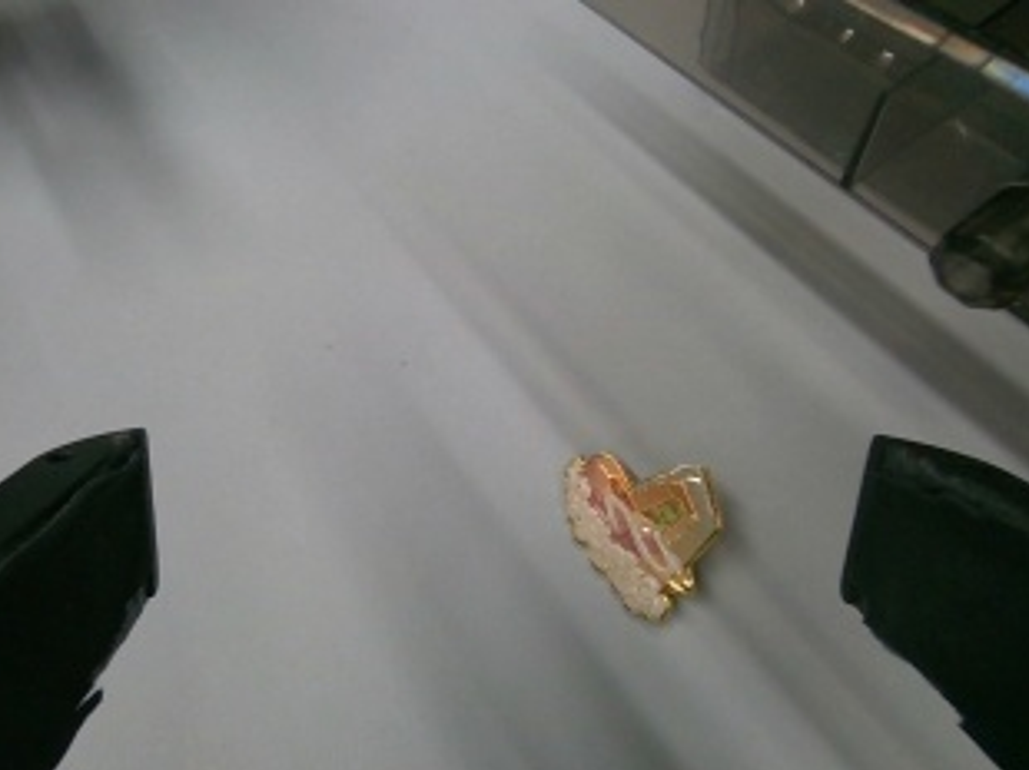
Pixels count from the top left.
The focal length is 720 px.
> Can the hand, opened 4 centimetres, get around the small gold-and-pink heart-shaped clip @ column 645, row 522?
yes
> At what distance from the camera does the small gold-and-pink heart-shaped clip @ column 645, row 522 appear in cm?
15.2 centimetres
